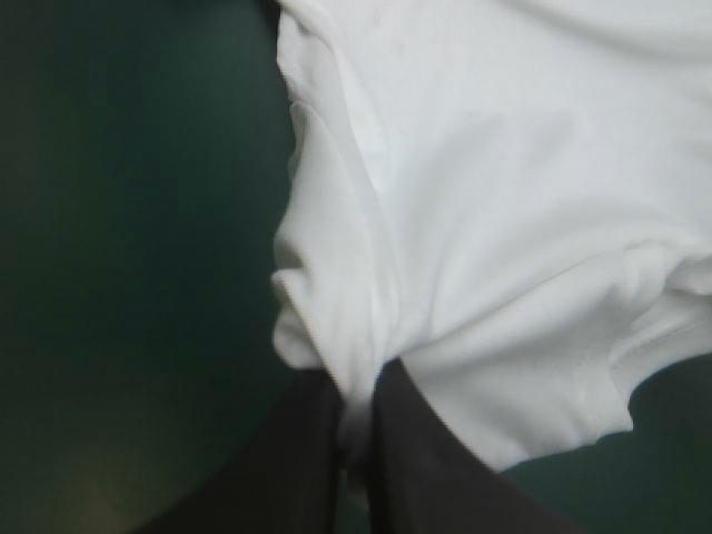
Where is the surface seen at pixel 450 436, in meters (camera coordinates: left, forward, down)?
(-0.014, 0.081, 0.029)

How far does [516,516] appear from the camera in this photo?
61 millimetres

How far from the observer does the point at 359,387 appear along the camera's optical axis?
0.343 ft

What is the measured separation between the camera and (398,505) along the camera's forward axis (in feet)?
0.210

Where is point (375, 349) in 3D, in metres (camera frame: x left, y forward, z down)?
(-0.005, 0.113, 0.023)

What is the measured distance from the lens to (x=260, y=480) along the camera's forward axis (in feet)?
0.227

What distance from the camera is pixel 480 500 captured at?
6.5cm

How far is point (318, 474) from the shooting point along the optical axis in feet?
0.239

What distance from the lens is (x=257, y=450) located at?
0.254 feet

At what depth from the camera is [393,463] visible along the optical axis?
0.074 m

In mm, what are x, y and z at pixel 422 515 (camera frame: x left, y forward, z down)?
(-8, 61, 30)

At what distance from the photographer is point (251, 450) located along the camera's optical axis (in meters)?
0.078
